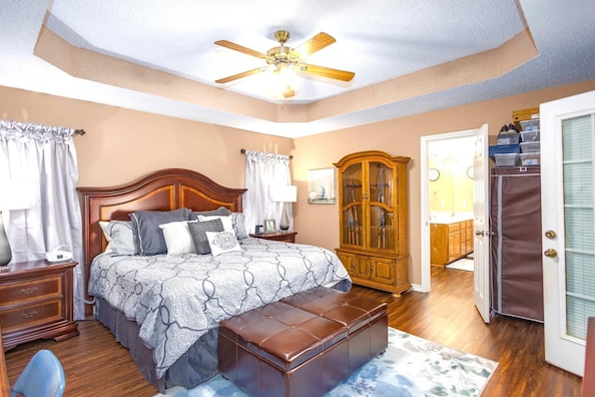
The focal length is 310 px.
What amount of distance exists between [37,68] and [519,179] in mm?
4545

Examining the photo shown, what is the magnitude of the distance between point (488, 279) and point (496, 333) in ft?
1.63

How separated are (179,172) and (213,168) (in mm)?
605

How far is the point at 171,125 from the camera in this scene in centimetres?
403

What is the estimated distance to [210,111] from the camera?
3.85 m

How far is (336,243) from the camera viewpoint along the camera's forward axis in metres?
5.09

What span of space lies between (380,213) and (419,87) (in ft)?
5.55

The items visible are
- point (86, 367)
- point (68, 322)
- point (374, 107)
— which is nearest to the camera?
point (86, 367)

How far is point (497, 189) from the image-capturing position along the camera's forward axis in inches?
130

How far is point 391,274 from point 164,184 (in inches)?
122

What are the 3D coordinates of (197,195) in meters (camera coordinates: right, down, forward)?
(-1.34, -0.03, 4.17)

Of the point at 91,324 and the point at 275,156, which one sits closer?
the point at 91,324

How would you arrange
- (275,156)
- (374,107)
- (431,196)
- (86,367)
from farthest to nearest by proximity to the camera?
(431,196), (275,156), (374,107), (86,367)

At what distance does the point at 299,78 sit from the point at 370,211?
79.5 inches

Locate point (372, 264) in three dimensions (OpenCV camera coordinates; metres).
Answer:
(1.01, 0.89, 4.26)

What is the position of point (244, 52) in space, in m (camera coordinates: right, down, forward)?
(-0.39, -1.07, 2.26)

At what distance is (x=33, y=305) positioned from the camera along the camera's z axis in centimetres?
262

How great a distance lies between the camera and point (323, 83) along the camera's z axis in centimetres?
373

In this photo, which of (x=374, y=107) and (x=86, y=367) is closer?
(x=86, y=367)

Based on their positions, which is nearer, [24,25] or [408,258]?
[24,25]

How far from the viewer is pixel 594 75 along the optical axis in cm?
289

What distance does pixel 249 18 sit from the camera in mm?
2332

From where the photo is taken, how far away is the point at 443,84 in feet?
10.6
